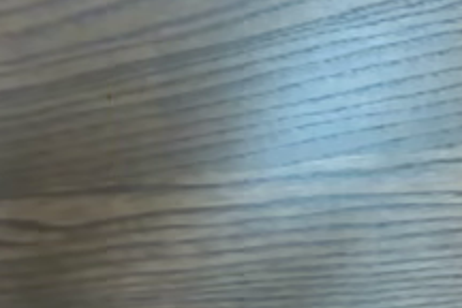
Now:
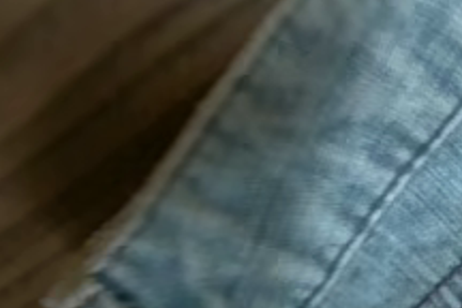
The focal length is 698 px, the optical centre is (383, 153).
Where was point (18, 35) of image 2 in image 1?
out of view
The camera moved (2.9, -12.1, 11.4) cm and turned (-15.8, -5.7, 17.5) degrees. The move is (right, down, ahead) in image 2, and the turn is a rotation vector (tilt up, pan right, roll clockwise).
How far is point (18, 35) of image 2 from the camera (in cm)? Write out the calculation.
Same point in image 1: out of view, so can't triangulate
Depth by eye ~ 13.9 cm
